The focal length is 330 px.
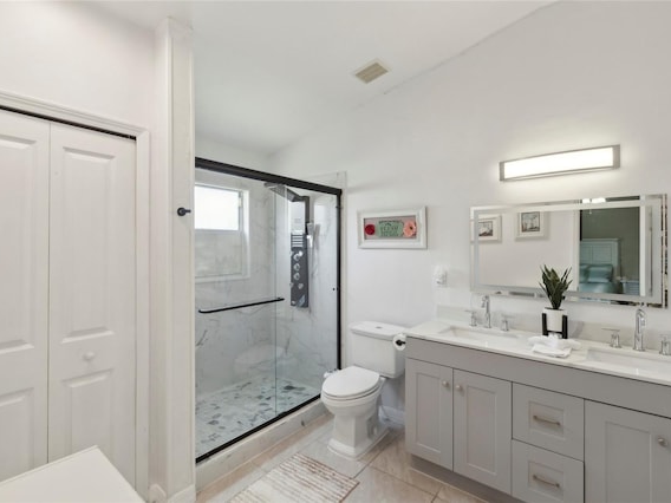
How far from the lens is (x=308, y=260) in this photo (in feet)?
10.0

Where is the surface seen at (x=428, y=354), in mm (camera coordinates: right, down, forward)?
(559, 623, 2006)

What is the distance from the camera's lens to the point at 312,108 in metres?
2.77

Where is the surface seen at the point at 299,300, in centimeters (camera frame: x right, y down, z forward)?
(-33, 45, 309)

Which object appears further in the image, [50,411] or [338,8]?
[338,8]

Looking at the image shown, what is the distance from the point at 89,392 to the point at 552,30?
322 centimetres

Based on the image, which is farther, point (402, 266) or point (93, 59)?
point (402, 266)

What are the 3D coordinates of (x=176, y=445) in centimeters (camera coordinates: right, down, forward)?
(-82, 100, 172)

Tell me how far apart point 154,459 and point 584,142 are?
296cm

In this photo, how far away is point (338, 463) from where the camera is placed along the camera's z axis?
7.07ft

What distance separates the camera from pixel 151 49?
1774 mm

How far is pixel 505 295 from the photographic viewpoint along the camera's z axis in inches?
85.8

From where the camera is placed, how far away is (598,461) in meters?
1.50

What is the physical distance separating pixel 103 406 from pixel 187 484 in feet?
2.00

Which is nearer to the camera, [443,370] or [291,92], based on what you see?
[443,370]

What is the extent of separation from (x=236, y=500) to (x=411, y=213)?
213 cm

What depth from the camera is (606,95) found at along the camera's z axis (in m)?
1.85

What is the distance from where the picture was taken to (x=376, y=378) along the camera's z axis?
7.72 ft

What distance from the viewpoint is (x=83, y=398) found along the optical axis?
158 centimetres

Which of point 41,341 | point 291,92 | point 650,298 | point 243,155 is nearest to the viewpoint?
point 41,341

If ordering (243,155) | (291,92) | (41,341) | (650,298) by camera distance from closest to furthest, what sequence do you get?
(41,341), (650,298), (291,92), (243,155)

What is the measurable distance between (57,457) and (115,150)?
1.45 meters

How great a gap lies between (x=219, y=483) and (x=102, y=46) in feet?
7.94
